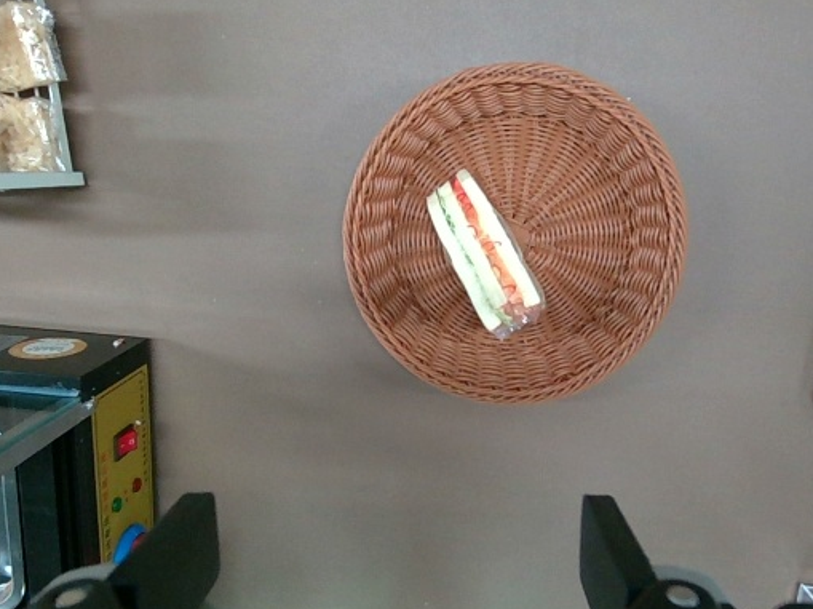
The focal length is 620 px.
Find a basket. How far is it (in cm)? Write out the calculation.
Pixel: (606, 203)
Opposite edges: (342, 233), (686, 233)
Apparent size = 686 - 342 = 344 px
True size ≈ 29.2 cm
Distance from the camera = focal length × true size / apparent size = 620 × 29.2 / 344 = 52.6 cm
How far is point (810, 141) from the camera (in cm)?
55.5
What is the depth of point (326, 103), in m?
0.563
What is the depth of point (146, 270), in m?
0.606
